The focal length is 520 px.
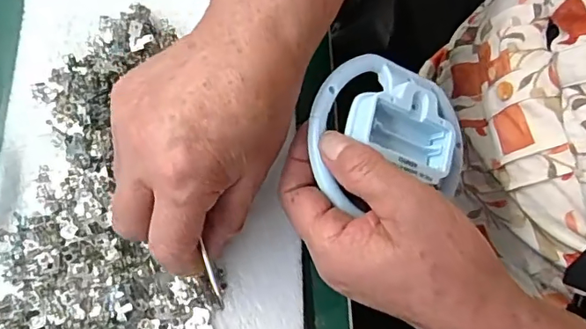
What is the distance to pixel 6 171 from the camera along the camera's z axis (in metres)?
0.33

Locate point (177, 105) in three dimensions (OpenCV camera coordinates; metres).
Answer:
(-0.053, -0.027, 0.237)

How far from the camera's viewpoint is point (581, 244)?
33.9 centimetres

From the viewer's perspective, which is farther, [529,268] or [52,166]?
[529,268]

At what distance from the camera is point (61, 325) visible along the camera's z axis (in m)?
0.27

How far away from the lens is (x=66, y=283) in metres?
0.28

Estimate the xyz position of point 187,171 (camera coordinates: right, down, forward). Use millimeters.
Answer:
(-47, 3, 229)

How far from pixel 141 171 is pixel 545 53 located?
0.918 ft

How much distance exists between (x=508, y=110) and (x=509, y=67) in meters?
0.03

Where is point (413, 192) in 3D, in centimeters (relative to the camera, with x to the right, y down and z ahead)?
(5.6, 1.3, 24.1)

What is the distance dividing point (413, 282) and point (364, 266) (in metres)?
0.02

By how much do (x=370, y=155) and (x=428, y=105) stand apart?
0.06 meters

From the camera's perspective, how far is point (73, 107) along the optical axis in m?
0.33

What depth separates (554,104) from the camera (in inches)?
13.53

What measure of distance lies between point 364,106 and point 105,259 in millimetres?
168

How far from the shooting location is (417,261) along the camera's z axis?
0.23 m

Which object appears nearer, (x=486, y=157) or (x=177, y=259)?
(x=177, y=259)

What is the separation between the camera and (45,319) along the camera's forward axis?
273 mm

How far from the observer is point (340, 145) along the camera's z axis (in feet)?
0.86

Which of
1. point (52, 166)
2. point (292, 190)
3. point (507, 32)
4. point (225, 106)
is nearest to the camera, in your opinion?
point (225, 106)

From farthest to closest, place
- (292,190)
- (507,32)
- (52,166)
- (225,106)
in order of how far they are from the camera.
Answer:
(507,32) > (52,166) > (292,190) > (225,106)

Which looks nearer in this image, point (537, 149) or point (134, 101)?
point (134, 101)

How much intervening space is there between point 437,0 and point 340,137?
37.4 centimetres
